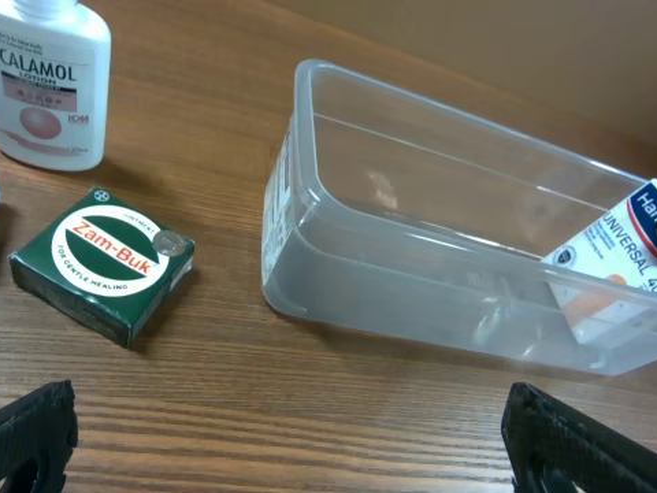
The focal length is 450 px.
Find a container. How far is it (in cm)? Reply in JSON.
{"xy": [423, 203], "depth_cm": 36.0}
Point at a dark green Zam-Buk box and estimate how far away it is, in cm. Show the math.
Position in the image: (104, 264)
Edge pixels: (68, 315), (132, 208)
Apparent size = sqrt((132 - 68)^2 + (315 - 208)^2) = 125 px
Physical size ≈ 6.4 cm
Distance = focal length * physical size / apparent size = 450 * 6.4 / 125 = 23.0 cm
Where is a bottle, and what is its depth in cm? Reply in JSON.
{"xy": [43, 39], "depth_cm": 20.7}
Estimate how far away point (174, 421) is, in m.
0.208
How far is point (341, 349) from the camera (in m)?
0.267
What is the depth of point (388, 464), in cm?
23.3
